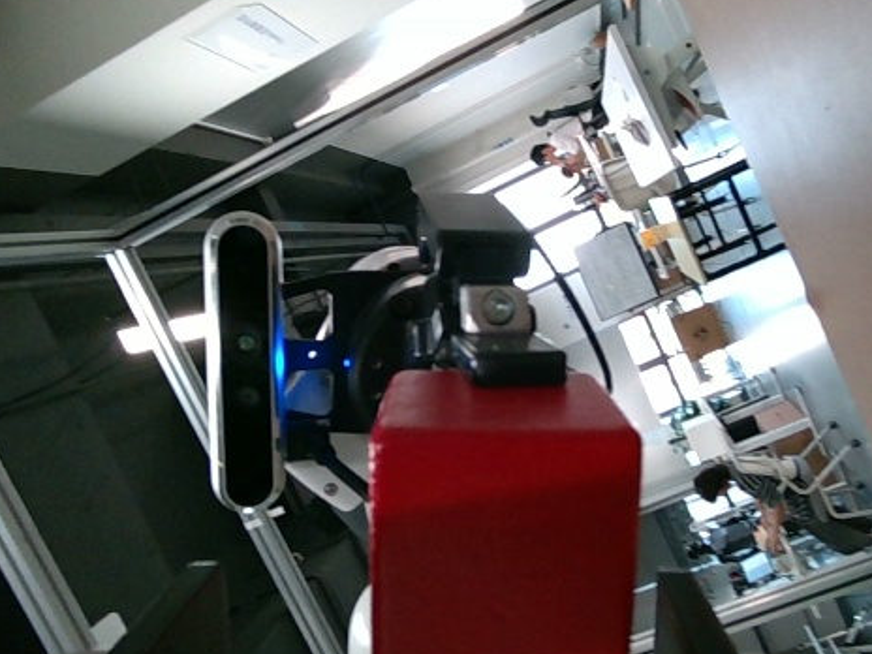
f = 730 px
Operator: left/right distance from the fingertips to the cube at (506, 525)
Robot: 12 millimeters to the right.
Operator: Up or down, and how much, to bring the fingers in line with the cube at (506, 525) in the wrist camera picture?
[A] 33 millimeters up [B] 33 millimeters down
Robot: A
